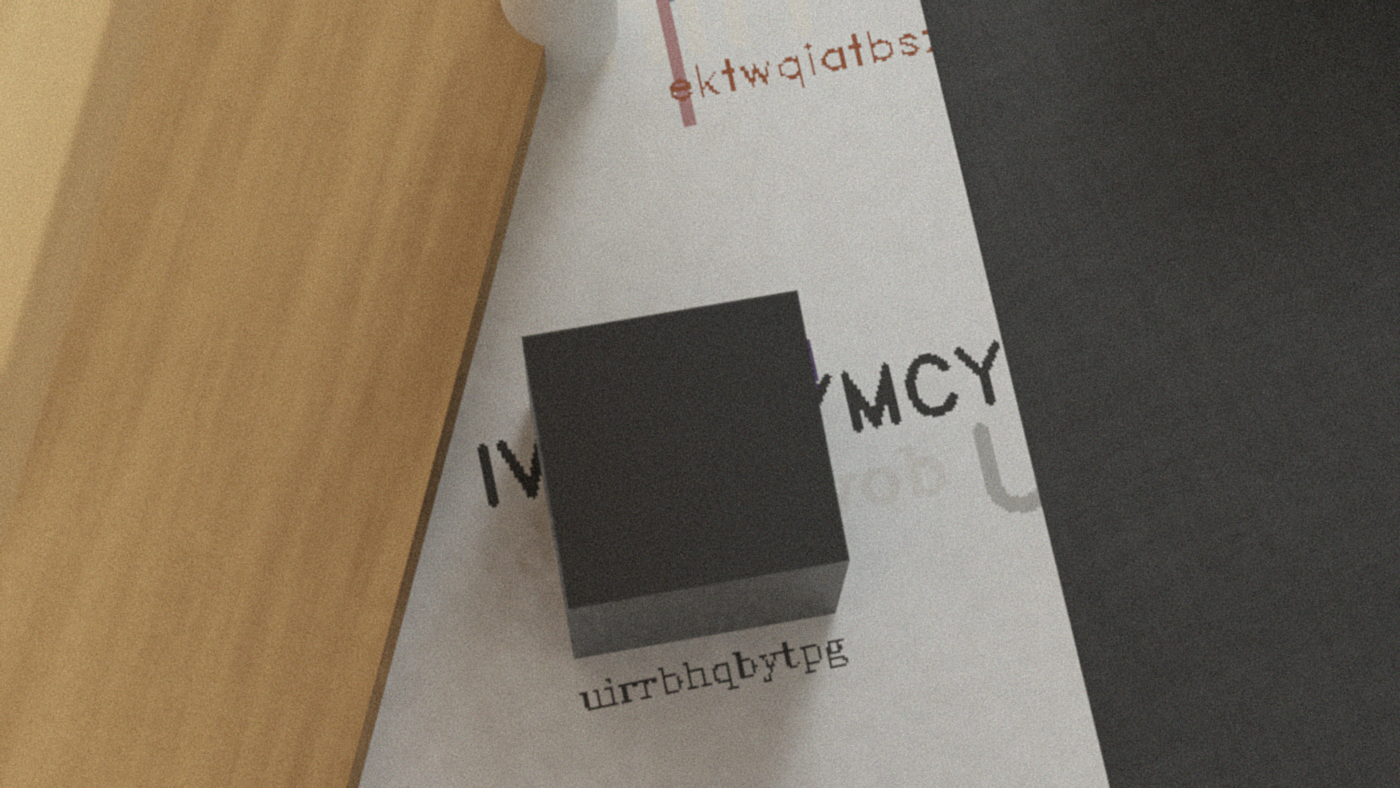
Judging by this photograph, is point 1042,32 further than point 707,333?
Yes

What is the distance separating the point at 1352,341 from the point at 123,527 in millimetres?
172

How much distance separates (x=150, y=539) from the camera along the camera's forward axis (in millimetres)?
495

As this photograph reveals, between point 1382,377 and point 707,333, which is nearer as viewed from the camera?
point 707,333

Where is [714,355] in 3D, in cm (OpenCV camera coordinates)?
(0.2, -0.5, 47.9)

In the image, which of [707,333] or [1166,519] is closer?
[707,333]

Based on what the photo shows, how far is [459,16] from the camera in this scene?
0.513 m

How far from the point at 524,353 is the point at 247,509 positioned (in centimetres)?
4.6

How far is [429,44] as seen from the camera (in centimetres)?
51.2

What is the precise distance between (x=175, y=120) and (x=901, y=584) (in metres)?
0.118

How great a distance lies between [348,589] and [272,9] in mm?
83

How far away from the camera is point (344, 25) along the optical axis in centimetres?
51.3

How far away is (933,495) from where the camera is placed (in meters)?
0.512

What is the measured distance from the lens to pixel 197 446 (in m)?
0.498

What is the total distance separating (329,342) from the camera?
502 mm

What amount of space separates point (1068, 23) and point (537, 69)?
3.06 inches

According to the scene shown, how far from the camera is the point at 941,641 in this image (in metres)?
0.507

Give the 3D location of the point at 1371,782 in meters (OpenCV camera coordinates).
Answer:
(0.091, 0.053, 0.504)

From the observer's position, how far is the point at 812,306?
519mm

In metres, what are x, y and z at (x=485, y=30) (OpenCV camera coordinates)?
(-0.030, -0.050, 0.513)

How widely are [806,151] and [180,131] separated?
88 mm
